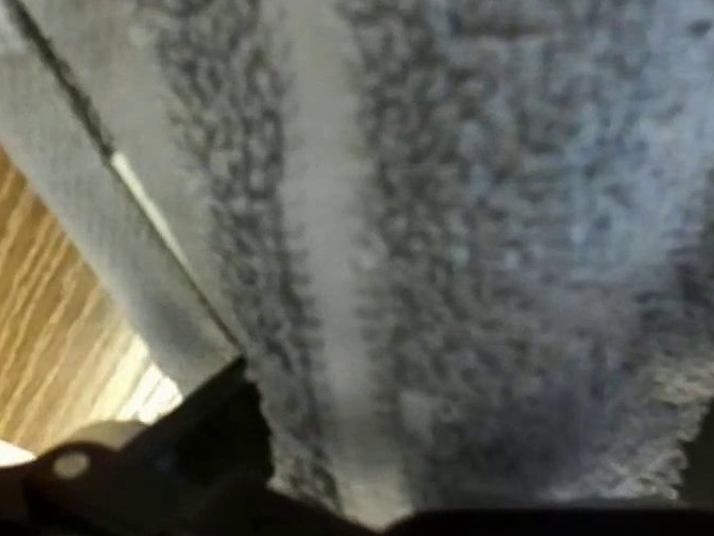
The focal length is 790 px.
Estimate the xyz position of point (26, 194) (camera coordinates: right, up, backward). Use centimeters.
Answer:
(-5.5, 1.2, -12.8)

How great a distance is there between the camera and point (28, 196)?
0.129m

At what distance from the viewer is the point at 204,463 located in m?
0.110

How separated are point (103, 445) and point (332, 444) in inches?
1.52

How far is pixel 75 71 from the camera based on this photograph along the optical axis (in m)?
0.114

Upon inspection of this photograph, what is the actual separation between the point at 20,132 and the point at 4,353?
0.055 m

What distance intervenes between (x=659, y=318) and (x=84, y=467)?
0.086 metres

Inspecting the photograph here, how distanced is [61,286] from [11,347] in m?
0.022

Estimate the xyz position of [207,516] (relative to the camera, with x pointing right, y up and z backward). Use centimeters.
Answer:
(-1.8, -3.0, -9.6)

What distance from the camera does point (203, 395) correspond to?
0.121 meters

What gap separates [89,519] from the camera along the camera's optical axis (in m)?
0.100

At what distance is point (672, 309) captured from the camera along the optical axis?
0.393ft

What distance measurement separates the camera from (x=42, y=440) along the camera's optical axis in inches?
4.09

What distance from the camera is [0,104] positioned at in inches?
4.58

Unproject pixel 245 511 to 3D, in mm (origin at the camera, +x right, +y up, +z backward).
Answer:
(-13, -28, -92)

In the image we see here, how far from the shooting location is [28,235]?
133 millimetres
